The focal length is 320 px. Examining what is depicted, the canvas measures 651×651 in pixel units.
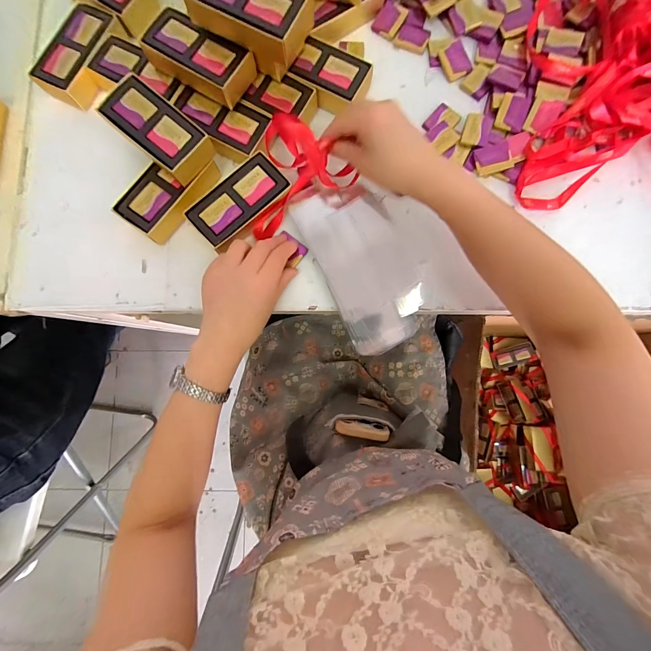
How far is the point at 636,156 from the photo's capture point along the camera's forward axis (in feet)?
1.28

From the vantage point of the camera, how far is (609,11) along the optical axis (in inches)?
15.22

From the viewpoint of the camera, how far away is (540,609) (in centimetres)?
16.8

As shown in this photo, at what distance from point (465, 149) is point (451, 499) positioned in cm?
38.6

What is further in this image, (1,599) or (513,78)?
(1,599)

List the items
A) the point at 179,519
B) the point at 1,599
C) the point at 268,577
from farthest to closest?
the point at 1,599 > the point at 179,519 > the point at 268,577

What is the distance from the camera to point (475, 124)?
387 millimetres

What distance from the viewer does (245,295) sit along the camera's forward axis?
0.32m

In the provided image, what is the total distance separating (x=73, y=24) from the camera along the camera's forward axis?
0.39 m

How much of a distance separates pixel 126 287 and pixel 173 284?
0.06m

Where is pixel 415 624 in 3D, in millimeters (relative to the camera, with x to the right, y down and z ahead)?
(48, 158, 170)

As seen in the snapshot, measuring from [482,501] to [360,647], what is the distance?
0.13m

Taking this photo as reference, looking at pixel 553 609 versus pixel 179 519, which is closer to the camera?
pixel 553 609

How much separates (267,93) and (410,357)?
433mm

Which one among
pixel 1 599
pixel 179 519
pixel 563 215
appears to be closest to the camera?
pixel 179 519

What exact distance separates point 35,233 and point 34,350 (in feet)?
1.07

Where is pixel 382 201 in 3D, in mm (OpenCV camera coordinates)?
(69, -150, 389)

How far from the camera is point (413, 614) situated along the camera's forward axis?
0.573ft

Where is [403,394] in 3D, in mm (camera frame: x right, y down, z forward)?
(133, 118, 548)

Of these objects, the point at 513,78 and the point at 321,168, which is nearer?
the point at 321,168

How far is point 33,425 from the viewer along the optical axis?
58.6 cm

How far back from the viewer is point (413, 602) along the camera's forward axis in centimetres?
18.2

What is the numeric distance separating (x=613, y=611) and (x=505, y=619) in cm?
4.9
